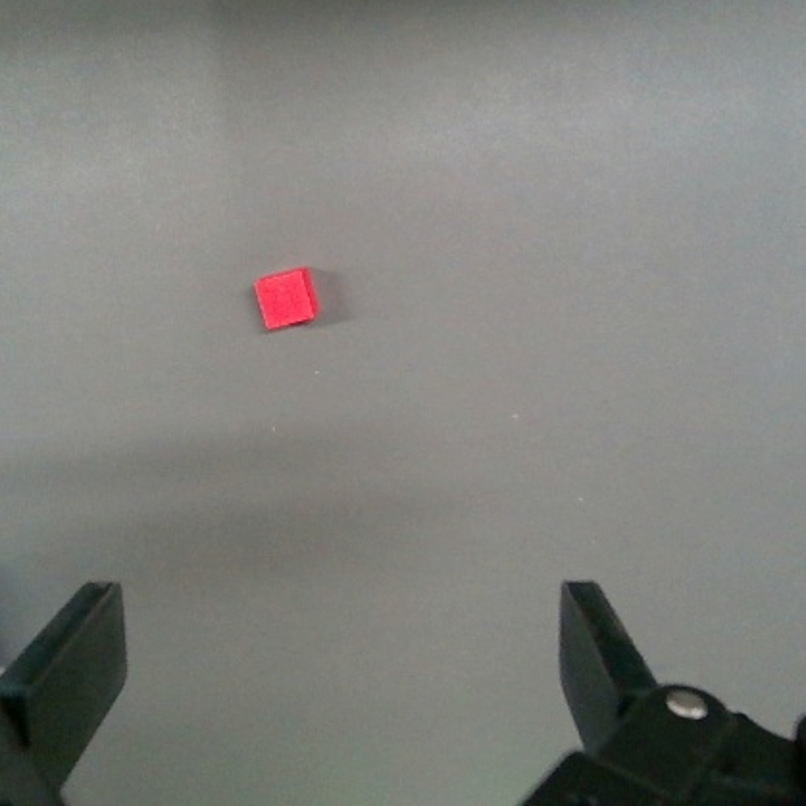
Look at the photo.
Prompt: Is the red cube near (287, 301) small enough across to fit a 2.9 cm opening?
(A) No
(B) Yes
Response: A

